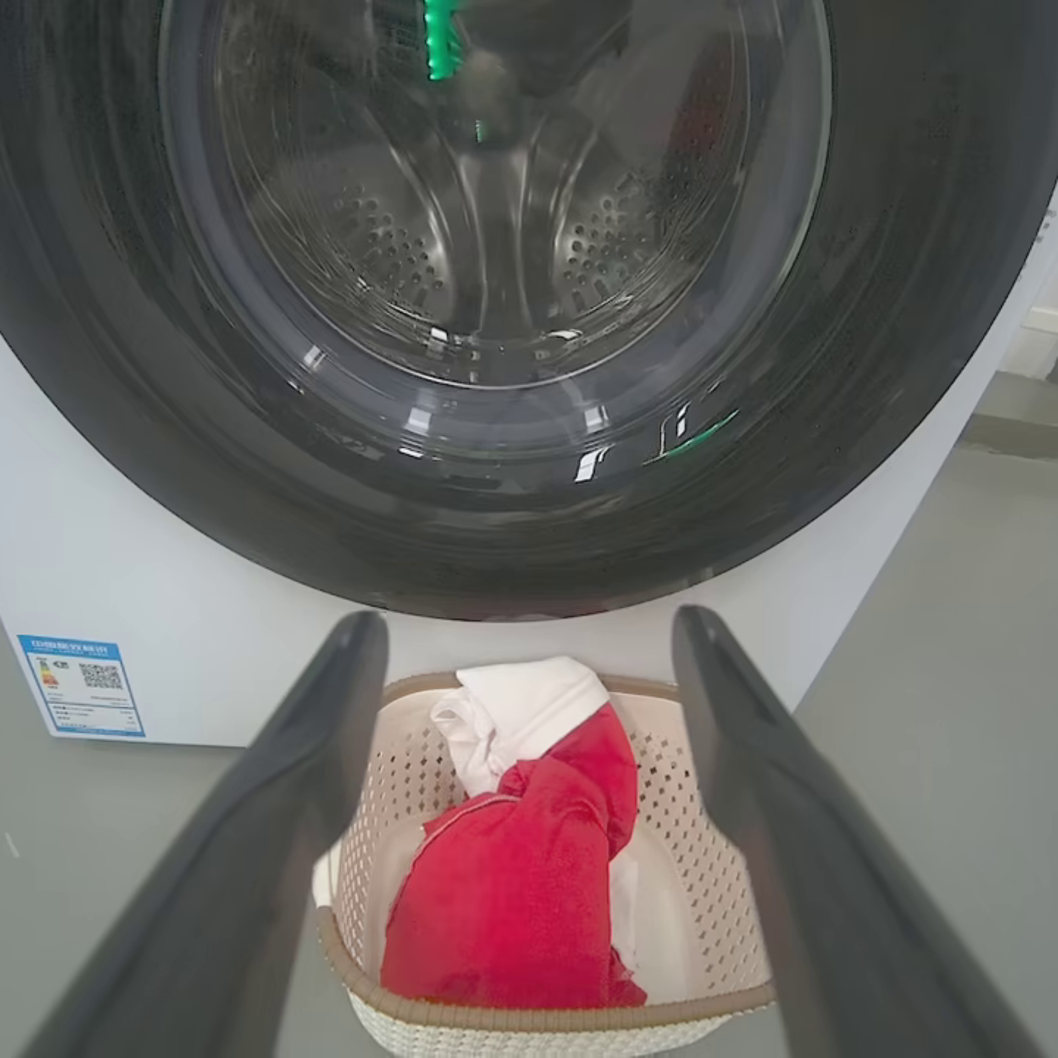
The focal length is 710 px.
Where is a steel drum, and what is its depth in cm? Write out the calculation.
Pixel: (497, 222)
Edge pixels: (241, 194), (735, 194)
Size in the image = 735 - 241 = 494 px
True size ≈ 25.3 cm
Depth = focal length * true size / size in the image = 710 * 25.3 / 494 = 36.4 cm
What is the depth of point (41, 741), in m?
0.580
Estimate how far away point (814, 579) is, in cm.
49.8
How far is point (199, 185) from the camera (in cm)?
34.8
